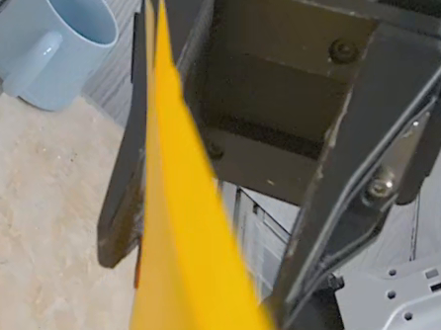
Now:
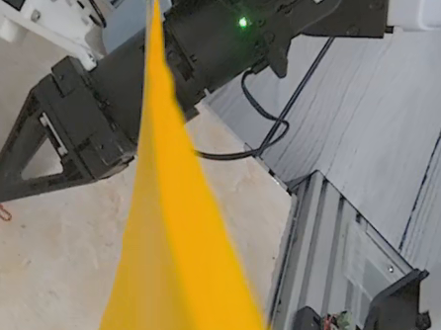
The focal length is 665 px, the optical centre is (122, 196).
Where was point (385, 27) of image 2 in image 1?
moved
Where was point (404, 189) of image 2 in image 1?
hidden
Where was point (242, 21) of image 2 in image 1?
moved
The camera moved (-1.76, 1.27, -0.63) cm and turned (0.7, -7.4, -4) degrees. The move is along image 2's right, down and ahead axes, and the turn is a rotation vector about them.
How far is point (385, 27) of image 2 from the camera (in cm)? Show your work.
Same point in image 1: it moved, so can't triangulate
Depth ~ 34.4 cm
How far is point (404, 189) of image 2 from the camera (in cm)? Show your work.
Same point in image 1: hidden, so can't triangulate
Depth ~ 82.0 cm
